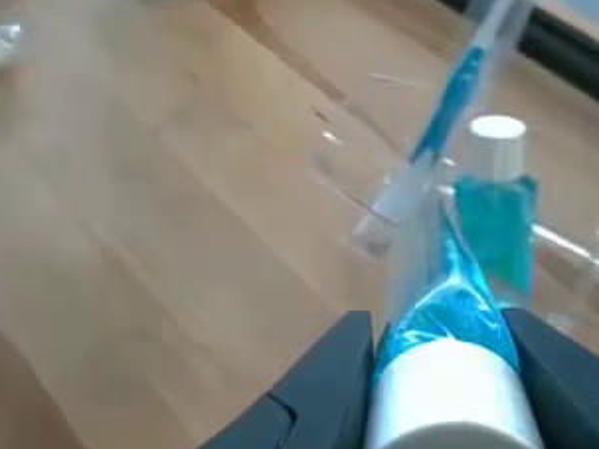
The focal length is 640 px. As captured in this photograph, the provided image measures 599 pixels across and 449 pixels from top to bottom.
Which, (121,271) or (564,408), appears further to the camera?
(121,271)

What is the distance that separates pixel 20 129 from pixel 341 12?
0.222m

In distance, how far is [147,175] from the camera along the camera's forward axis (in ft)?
1.307

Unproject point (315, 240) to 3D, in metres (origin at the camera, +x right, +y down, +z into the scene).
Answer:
(0.010, 0.009, 0.350)

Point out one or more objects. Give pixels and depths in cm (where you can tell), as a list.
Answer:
- white cap (453,442): 6.7 cm
- teal white-capped tube (493,214)
- toothbrush (497,16): 36.9 cm

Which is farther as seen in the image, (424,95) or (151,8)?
(151,8)

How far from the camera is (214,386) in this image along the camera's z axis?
0.330 meters

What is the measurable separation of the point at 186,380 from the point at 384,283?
112 mm

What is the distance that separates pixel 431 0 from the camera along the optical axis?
0.400m

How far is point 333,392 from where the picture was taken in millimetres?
74

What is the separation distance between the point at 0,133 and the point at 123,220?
0.398 feet

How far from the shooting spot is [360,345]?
0.088 meters

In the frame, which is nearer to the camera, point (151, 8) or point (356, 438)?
point (356, 438)

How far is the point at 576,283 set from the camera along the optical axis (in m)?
0.300

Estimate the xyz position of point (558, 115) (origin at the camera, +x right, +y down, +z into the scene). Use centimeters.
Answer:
(14.4, -6.0, 34.0)

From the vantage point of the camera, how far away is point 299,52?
1.344ft

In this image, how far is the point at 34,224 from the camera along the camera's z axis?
40.5 centimetres

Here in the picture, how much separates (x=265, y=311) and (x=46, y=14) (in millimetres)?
293
